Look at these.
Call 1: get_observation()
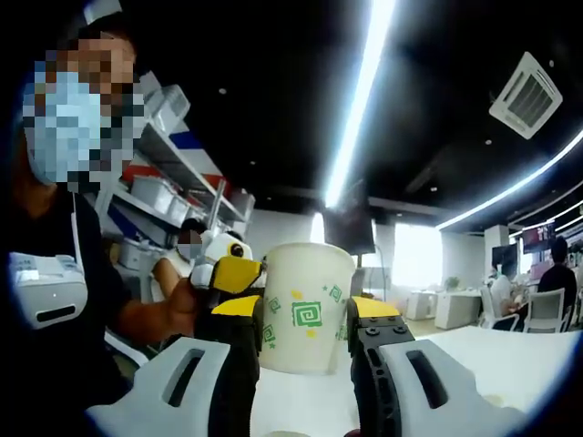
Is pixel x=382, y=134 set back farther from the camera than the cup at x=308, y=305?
yep
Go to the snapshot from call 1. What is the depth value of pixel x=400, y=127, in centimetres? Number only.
201
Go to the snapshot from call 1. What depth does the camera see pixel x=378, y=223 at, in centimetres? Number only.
515
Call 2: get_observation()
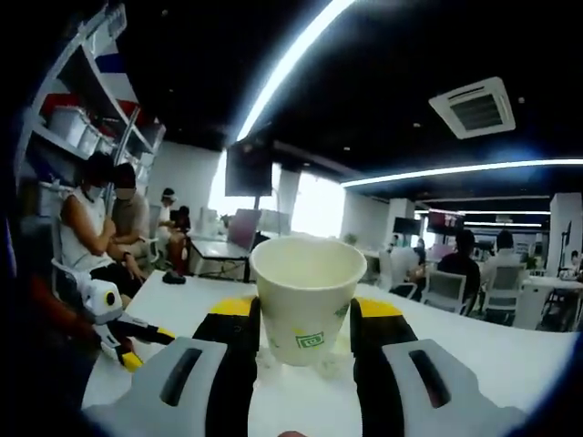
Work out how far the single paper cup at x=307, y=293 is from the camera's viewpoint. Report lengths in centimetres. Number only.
8
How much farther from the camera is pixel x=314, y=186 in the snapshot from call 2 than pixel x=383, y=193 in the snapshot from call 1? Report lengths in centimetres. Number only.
193
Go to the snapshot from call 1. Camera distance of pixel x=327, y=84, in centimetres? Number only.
159
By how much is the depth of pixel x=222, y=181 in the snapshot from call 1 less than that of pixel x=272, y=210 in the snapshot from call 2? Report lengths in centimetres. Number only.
264
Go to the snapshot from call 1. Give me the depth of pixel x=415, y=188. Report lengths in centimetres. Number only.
336
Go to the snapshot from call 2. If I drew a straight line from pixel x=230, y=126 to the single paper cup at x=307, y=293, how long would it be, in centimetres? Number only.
401
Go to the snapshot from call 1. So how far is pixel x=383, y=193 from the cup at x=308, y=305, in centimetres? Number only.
417
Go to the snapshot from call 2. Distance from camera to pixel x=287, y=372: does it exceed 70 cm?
nope
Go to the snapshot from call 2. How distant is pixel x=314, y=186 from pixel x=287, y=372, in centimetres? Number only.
564
